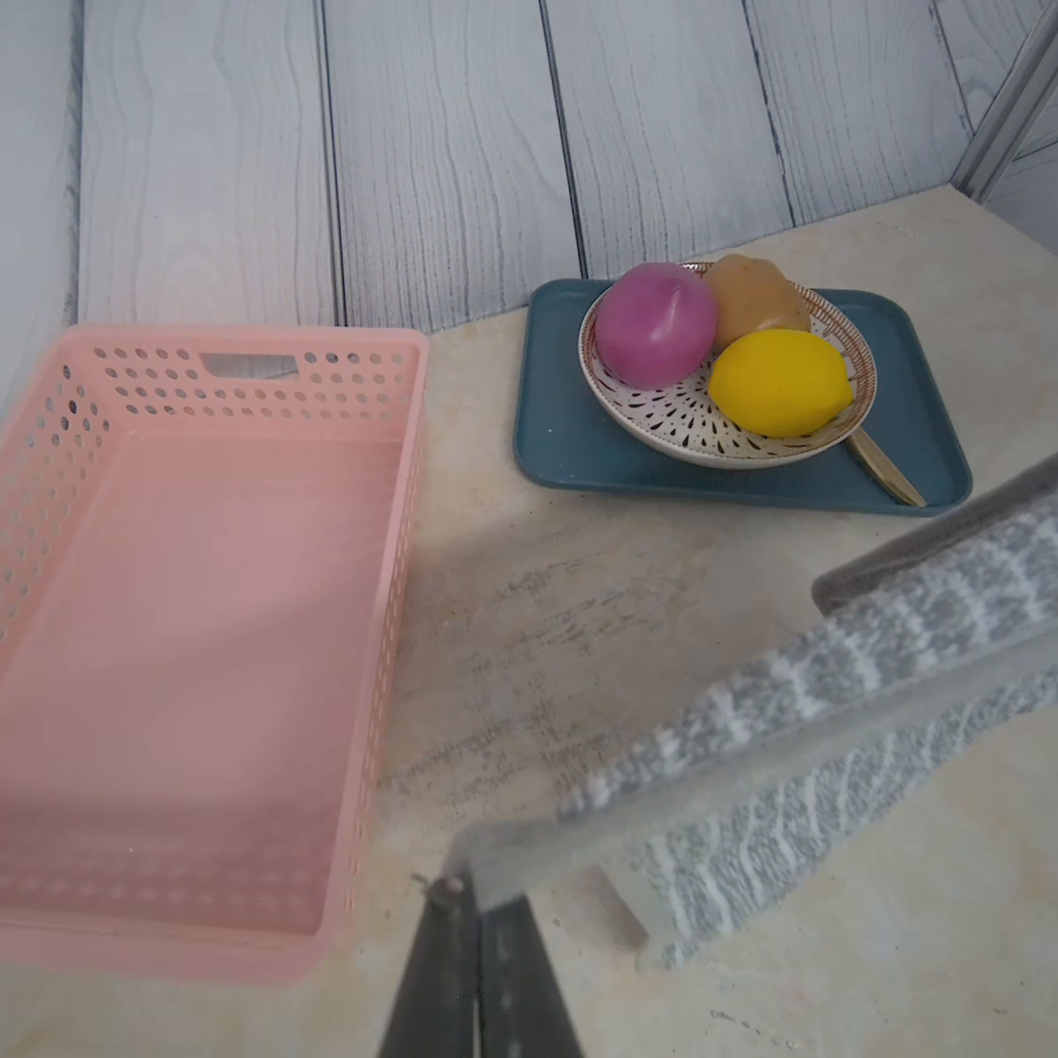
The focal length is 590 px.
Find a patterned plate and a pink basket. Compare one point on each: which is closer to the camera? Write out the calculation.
Patterned plate: pixel (676, 420), depth: about 41.2 cm
Pink basket: pixel (77, 780), depth: about 31.3 cm
Depths: 31.3 < 41.2
Closer: pink basket
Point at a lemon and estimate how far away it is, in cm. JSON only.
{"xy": [782, 391], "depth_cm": 37.5}
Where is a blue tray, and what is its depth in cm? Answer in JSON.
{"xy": [576, 450], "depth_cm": 41.1}
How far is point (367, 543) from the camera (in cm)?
38.1
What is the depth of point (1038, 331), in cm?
46.9
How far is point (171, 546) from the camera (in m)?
0.385
